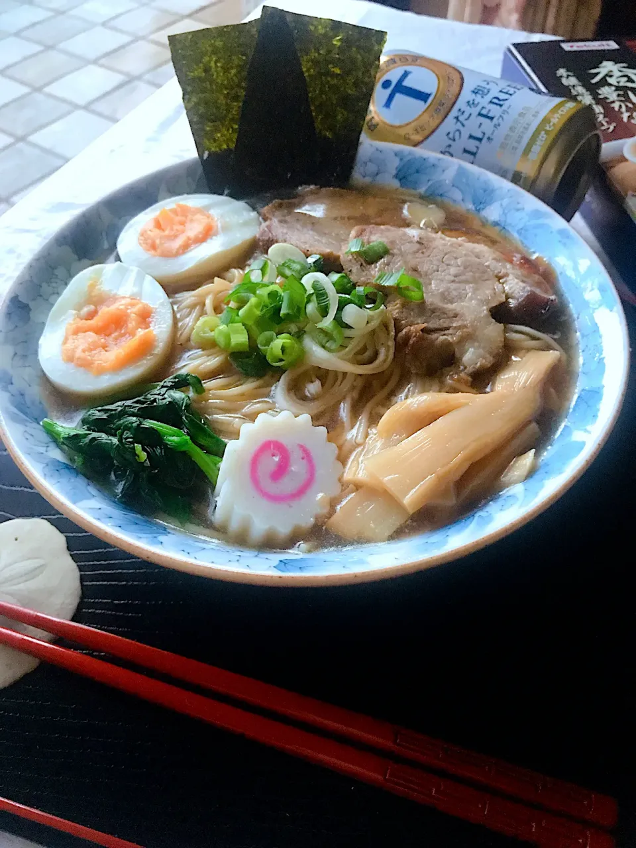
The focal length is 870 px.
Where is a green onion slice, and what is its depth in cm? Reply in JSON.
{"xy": [322, 296], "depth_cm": 29.6}
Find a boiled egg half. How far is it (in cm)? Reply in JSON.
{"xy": [190, 238], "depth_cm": 33.5}
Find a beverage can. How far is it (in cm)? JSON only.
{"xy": [487, 126], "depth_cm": 34.4}
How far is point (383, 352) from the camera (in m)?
0.30
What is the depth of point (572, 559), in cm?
26.5
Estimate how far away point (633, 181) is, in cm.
33.3
